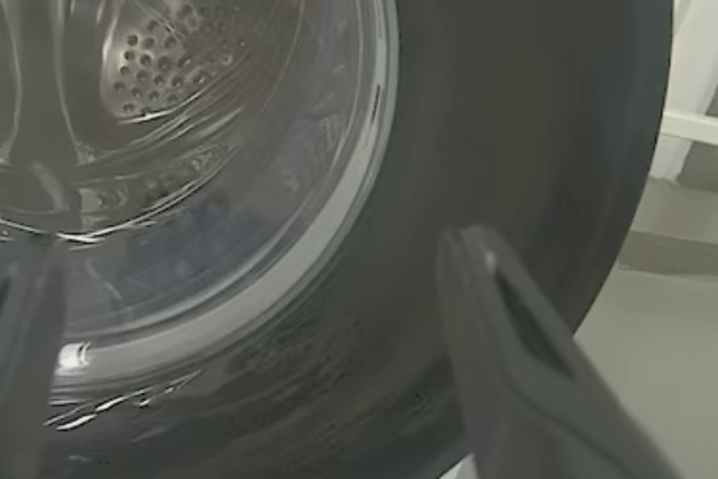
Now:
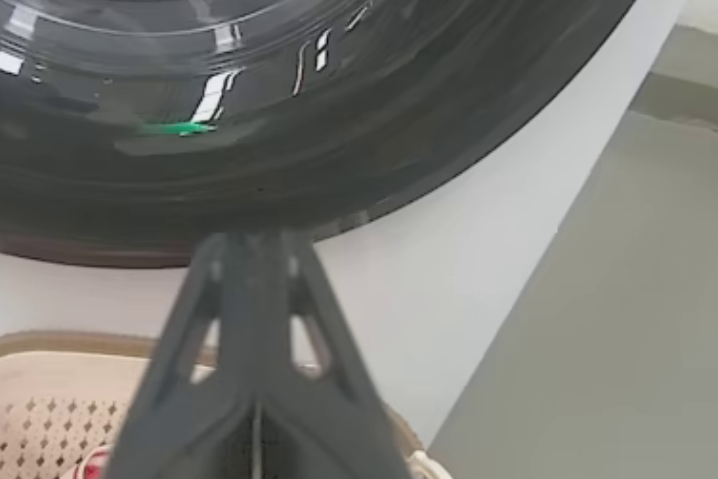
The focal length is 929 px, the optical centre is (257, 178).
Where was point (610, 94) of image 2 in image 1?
hidden
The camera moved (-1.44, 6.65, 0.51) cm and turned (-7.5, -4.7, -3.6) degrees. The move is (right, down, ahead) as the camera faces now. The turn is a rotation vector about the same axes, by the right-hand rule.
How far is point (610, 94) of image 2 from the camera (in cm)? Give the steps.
Match in image 1: hidden, so can't triangulate
Depth ≈ 51.4 cm
